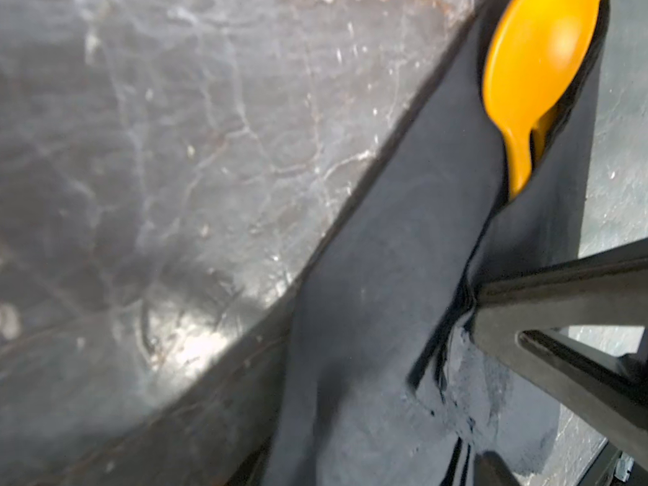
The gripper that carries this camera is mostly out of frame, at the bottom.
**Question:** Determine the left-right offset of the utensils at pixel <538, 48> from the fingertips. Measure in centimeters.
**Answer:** Roughly 5.1 centimeters to the right.

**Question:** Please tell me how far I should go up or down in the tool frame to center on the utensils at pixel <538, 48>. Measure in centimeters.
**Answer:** You'd move 8.0 centimeters up.

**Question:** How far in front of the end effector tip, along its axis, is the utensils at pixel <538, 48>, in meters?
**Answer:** That'd be 0.070 meters.

